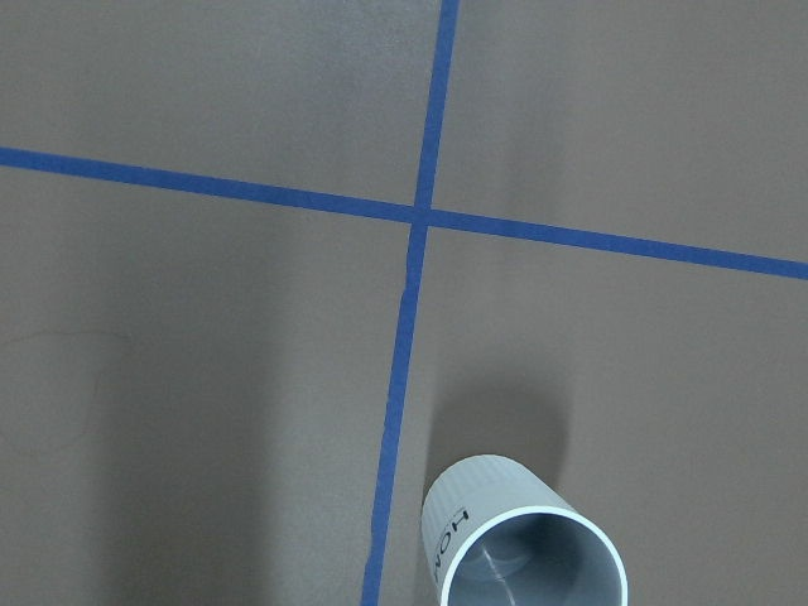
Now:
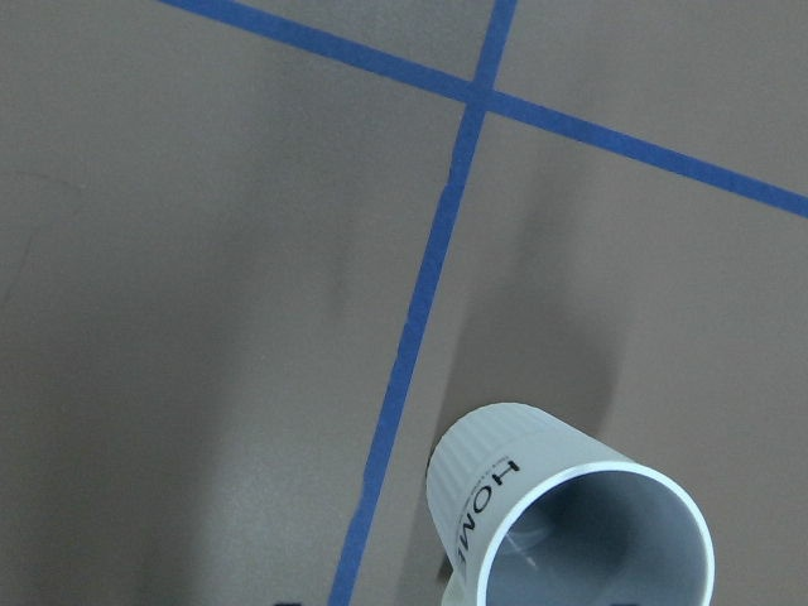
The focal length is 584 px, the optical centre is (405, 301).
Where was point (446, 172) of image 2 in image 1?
[403, 279]
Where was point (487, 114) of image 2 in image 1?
[429, 228]
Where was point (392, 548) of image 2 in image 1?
[402, 585]
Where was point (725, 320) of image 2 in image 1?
[658, 362]
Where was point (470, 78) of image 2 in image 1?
[411, 203]
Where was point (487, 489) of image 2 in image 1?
[448, 534]
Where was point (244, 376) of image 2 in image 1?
[266, 461]
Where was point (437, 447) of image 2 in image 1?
[426, 500]
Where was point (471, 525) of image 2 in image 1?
[439, 563]
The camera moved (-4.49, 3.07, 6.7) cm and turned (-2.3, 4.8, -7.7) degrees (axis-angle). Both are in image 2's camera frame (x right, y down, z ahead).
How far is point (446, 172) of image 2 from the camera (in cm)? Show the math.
In image 1: (403, 279)
Lens distortion: small
Corrected for the turn = (403, 279) rotated by (2.3, -4.8, 7.7) degrees = (359, 252)
Disparity in x = 359 - 446 = -87 px
Pixels from centre = 359 - 405 = -46 px
Depth = (focal length * move right - pixels from centre * move ahead) / disparity = (584 * (-4.49) - (-46) * 6.7) / (-87) = (-2622.16 - (-308.2)) / (-87) = -2313.96 / (-87) = 26.6 cm
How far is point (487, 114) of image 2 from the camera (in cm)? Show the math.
In image 1: (429, 228)
Lens distortion: small
Corrected for the turn = (429, 228) rotated by (2.3, -4.8, 7.7) degrees = (391, 205)
Disparity in x = 391 - 487 = -96 px
Pixels from centre = 391 - 405 = -14 px
Depth = (focal length * move right - pixels from centre * move ahead) / disparity = (584 * (-4.49) - (-14) * 6.7) / (-96) = (-2622.16 - (-93.8)) / (-96) = -2528.36 / (-96) = 26.3 cm
